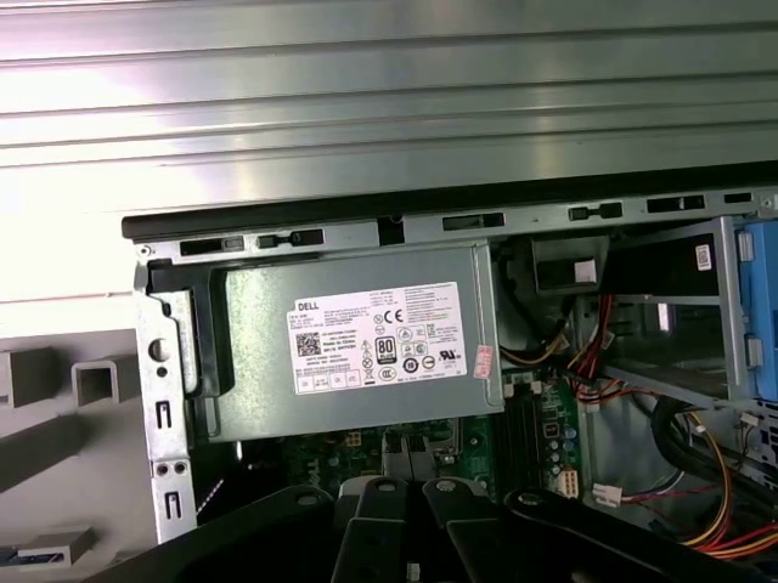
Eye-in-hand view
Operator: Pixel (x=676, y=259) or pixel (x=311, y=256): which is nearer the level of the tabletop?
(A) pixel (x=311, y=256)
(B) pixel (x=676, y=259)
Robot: (B)
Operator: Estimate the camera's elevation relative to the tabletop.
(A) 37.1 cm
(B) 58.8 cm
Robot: (A)
